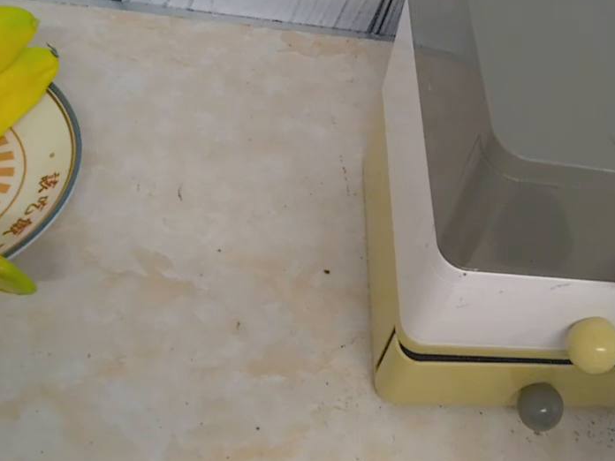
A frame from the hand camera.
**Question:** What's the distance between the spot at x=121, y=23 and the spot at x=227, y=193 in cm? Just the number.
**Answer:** 18

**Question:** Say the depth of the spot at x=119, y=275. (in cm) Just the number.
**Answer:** 40

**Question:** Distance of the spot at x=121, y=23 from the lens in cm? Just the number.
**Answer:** 53

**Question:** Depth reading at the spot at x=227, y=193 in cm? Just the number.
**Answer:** 45

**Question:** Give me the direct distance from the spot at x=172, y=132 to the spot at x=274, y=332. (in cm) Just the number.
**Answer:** 17

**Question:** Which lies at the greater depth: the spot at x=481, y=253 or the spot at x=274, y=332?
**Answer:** spot at x=274, y=332

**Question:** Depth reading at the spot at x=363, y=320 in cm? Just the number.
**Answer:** 40

